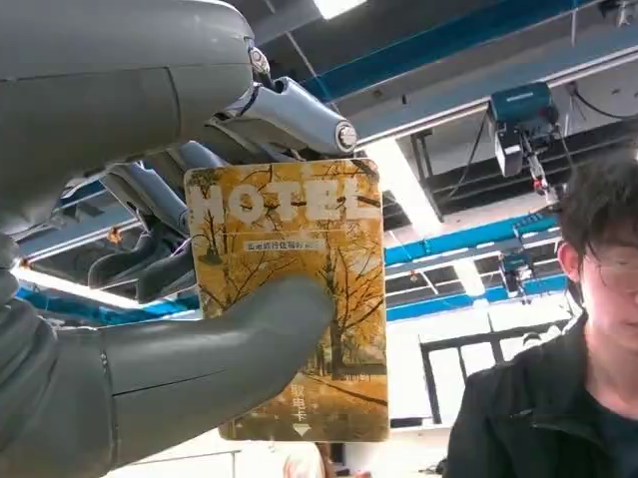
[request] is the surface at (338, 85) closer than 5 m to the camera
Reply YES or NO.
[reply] YES
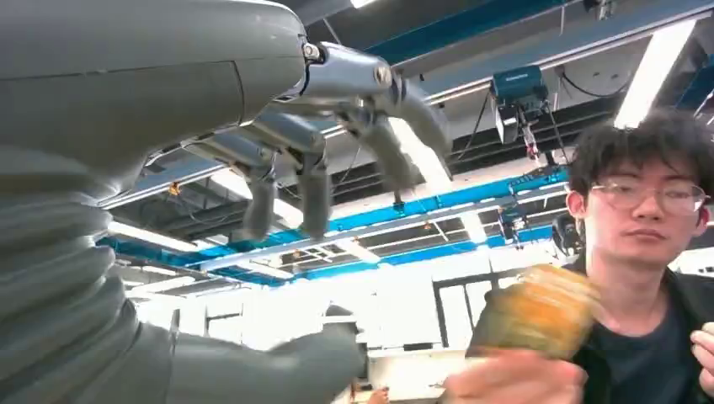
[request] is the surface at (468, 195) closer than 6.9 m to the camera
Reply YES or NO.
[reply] YES
